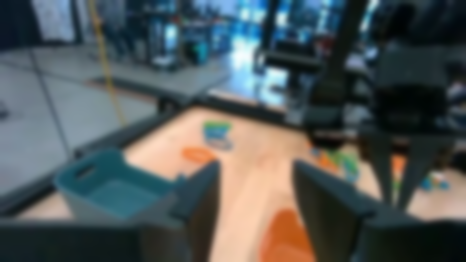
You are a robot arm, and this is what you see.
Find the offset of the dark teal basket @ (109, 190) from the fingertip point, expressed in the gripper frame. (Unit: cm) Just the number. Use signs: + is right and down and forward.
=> (-20.5, +15.1, +21.4)
